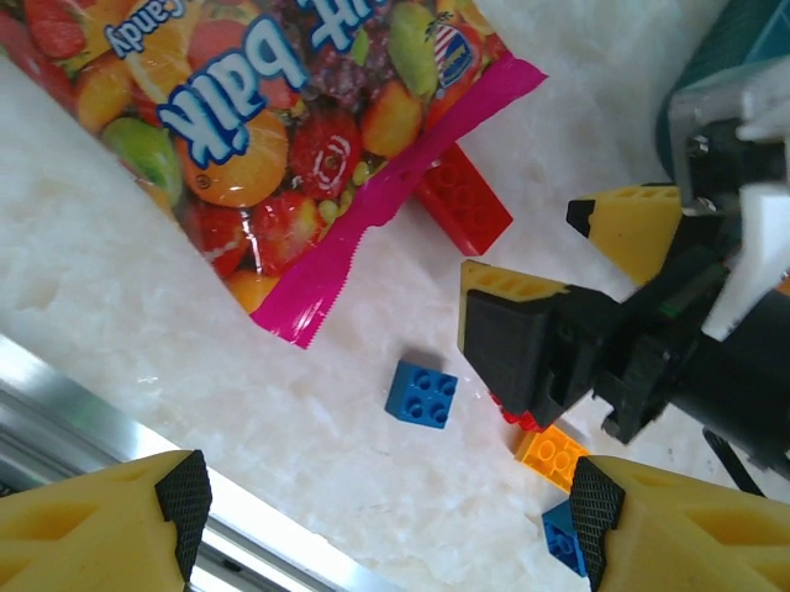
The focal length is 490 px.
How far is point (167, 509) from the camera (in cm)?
7.8
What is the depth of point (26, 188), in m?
0.213
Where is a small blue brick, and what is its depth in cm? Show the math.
Pixel: (421, 391)
Edge pixels: (392, 387), (451, 405)
Size in the image = √((451 - 392)² + (405 - 387)²) = 62 px
Real size ≈ 3.6 cm
Distance from the camera = focal length · real size / size in the image = 490 · 3.6 / 62 = 28.5 cm
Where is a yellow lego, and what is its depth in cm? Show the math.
Pixel: (549, 453)
Edge pixels: (539, 474), (565, 435)
Size in the image = √((565 - 539)² + (474 - 435)²) = 47 px
Real size ≈ 3.1 cm
Distance from the camera = focal length · real size / size in the image = 490 · 3.1 / 47 = 32.3 cm
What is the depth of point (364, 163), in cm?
24.5
